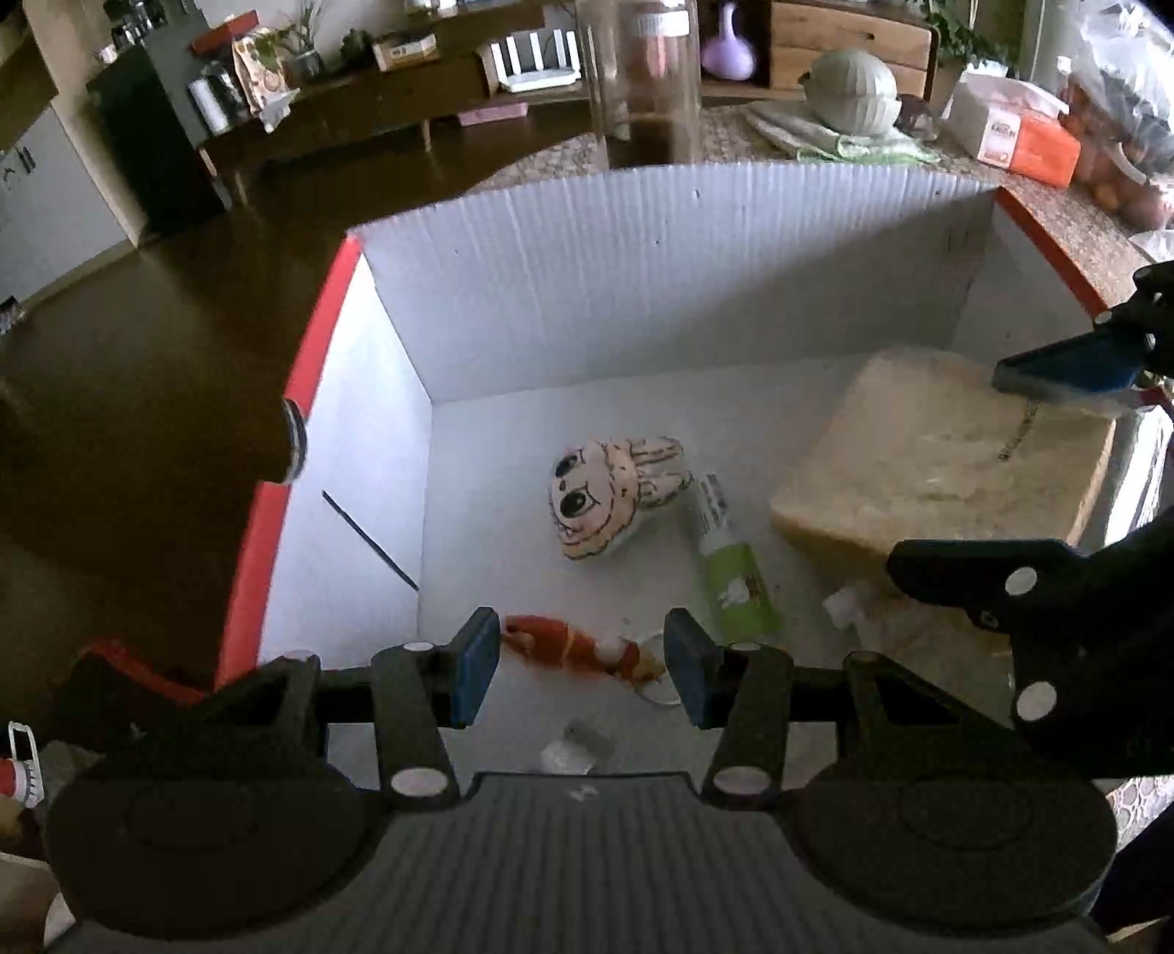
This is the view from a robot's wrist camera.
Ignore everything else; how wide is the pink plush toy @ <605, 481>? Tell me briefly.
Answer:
Probably around 3.4 centimetres.
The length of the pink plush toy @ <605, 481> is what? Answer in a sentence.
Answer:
It's about 5.3 centimetres long.
